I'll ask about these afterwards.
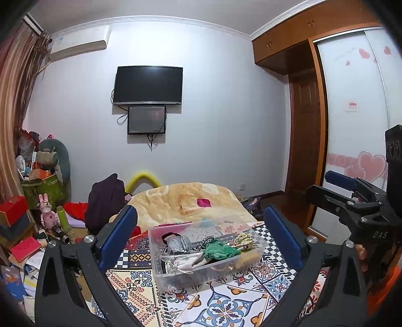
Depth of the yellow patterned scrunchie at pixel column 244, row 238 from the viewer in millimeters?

Roughly 348mm.

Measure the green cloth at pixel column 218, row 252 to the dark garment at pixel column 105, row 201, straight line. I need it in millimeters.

Roughly 776mm.

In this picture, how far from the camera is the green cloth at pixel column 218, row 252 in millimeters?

Roughly 290mm.

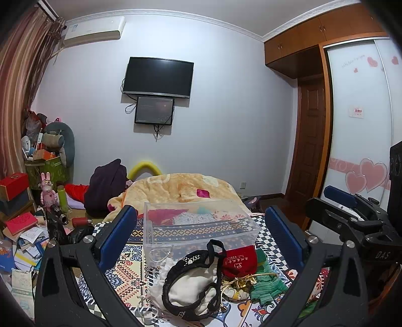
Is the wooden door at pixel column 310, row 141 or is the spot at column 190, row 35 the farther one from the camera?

The wooden door at pixel column 310, row 141.

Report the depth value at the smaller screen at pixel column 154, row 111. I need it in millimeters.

Roughly 1480mm.

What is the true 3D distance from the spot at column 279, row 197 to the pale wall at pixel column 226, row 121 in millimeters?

Roughly 1627mm.

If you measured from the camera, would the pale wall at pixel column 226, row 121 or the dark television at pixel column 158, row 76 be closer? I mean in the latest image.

The dark television.

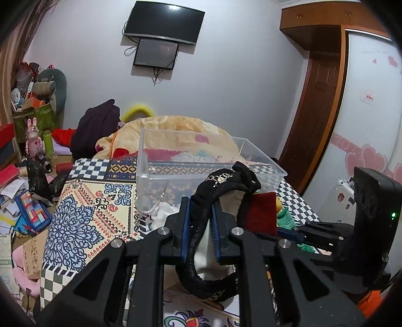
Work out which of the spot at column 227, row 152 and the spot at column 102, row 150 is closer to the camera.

The spot at column 227, row 152.

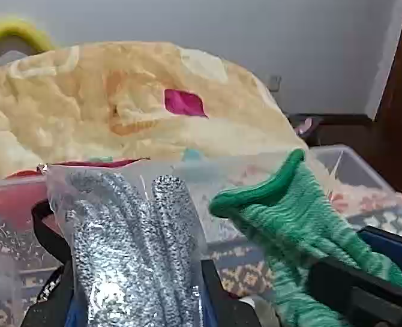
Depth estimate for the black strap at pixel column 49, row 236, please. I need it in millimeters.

Roughly 166mm.

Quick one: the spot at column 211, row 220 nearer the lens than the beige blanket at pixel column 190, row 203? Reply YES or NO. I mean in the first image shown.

YES.

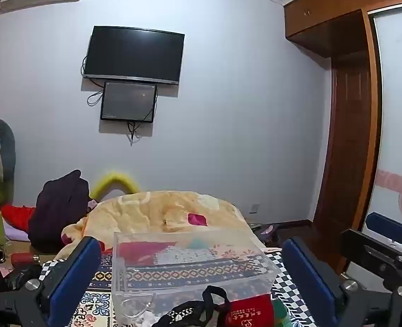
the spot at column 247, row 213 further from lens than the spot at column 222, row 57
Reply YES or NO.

YES.

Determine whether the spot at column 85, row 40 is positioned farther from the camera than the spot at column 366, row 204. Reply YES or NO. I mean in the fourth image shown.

YES.

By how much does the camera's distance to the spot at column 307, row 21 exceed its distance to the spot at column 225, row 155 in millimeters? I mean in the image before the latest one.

Roughly 1189mm.

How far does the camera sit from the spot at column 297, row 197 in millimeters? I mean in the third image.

Roughly 331mm.

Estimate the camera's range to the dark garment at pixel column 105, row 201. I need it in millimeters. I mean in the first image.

Roughly 770mm.

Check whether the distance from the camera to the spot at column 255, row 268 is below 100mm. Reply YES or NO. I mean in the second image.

NO.

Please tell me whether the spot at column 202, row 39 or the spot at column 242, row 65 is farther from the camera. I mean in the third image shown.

The spot at column 242, row 65.

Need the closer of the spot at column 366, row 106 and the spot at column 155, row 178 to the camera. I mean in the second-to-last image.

The spot at column 155, row 178.

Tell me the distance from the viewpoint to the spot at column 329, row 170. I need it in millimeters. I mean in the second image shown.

Roughly 1061mm.

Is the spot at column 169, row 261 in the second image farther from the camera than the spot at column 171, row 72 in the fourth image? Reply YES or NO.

NO.

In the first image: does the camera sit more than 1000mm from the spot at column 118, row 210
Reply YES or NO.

NO.

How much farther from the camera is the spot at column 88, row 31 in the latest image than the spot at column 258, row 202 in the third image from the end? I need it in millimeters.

1177mm.

